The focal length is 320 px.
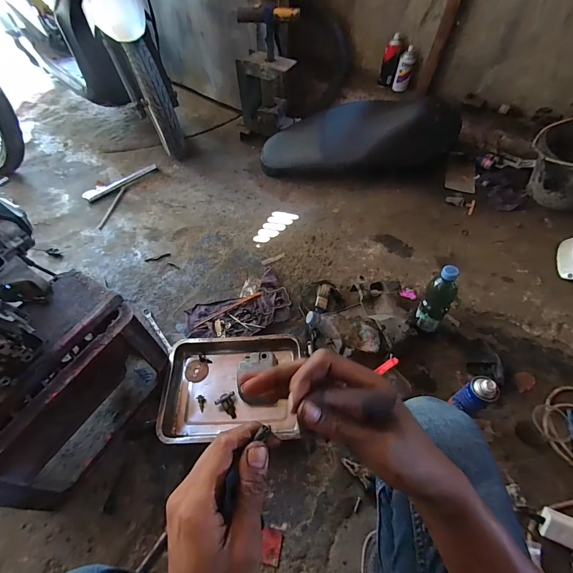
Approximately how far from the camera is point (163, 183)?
4.590 ft

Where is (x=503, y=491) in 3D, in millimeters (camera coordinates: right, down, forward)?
(231, 219, 351)

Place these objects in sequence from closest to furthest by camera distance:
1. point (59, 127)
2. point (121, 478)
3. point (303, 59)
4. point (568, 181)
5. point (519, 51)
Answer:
point (121, 478), point (568, 181), point (519, 51), point (303, 59), point (59, 127)

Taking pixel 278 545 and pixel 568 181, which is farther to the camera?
pixel 568 181

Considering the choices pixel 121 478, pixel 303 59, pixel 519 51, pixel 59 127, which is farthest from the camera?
pixel 59 127

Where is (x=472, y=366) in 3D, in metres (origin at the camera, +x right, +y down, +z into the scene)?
(0.459, 0.198, 0.815)

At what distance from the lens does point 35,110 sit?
72.68 inches

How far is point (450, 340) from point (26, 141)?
2.050m

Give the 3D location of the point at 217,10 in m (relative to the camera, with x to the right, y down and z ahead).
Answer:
(-0.306, -1.206, 1.403)

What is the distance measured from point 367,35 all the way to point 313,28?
23.6 centimetres

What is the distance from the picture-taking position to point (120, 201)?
4.385 feet

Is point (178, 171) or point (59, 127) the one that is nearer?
point (178, 171)

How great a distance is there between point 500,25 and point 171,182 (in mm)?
1353

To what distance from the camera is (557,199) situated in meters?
1.102

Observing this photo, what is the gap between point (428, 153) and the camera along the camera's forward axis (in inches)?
47.81

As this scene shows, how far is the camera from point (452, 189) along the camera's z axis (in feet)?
4.063

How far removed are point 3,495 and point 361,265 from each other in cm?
100.1

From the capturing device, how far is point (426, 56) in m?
1.305

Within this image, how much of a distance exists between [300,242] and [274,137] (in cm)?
54.8

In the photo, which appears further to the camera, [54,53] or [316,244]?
[54,53]

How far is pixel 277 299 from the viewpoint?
97.0 cm

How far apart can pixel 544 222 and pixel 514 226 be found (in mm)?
93

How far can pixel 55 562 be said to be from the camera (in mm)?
616
